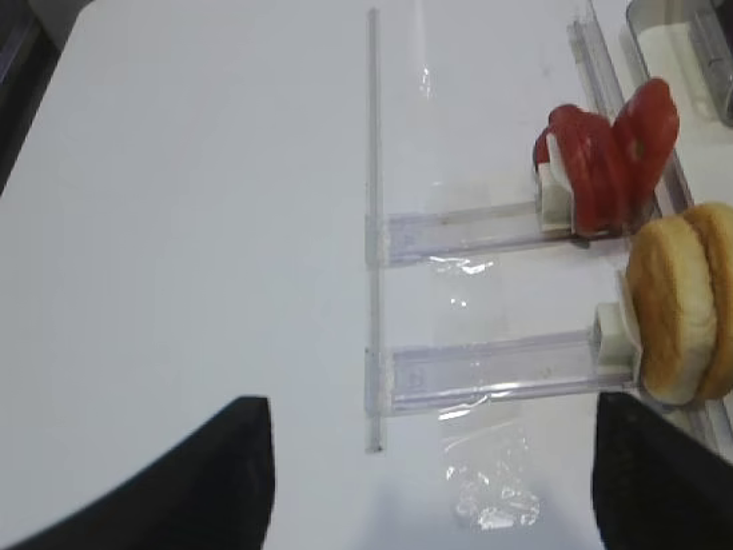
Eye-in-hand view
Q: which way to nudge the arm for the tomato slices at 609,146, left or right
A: right
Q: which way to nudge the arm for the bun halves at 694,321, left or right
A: right
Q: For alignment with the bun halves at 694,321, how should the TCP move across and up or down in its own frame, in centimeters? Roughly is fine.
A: right by 12, then down by 5
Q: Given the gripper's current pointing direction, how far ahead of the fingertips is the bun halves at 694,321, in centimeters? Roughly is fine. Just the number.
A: 16
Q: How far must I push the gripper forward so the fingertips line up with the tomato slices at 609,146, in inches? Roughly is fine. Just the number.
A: 11
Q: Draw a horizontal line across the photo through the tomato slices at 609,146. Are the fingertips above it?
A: no
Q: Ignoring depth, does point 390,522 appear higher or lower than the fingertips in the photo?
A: lower
